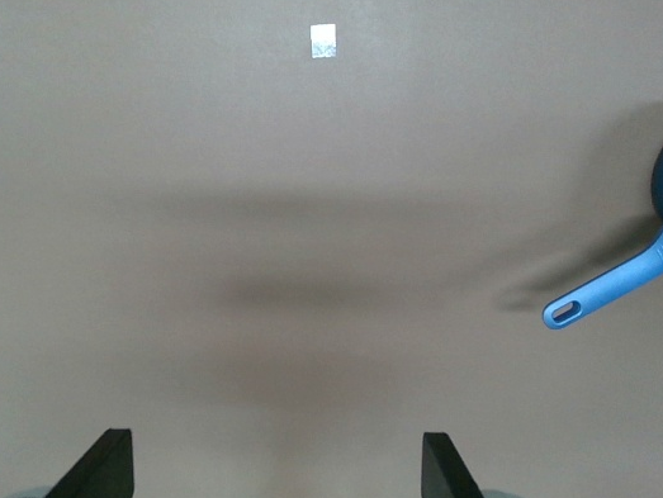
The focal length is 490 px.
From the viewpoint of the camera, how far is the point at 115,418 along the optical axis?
2.022 feet

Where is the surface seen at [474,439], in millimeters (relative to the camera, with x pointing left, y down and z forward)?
(-185, 246, 639)

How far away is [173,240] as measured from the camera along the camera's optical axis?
0.55 meters

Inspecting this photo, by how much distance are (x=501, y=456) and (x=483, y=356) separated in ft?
0.50

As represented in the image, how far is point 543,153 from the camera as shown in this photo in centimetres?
53.3

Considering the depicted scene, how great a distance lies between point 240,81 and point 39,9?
0.21 metres

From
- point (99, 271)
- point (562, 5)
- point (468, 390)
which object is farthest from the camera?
point (468, 390)

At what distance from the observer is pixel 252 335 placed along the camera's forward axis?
1.922 ft

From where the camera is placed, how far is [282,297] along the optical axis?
0.57 metres

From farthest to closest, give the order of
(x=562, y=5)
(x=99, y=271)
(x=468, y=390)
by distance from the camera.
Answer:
(x=468, y=390), (x=99, y=271), (x=562, y=5)

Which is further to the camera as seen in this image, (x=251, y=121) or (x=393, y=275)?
(x=393, y=275)

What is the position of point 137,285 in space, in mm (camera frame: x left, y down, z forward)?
(227, 43, 563)

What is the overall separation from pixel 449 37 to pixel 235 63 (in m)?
0.22

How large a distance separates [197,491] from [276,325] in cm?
27.6

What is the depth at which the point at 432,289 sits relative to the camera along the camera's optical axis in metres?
0.57

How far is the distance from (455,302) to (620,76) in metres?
0.29

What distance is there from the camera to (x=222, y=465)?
64.2cm

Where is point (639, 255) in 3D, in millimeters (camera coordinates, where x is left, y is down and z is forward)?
(-294, 6, 479)

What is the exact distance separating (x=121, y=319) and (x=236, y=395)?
169mm

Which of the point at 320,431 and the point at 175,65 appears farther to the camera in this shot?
the point at 320,431

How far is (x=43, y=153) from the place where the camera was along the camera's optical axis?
0.52 meters

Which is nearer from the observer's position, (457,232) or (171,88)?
(171,88)

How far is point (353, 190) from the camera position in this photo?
53.8 centimetres
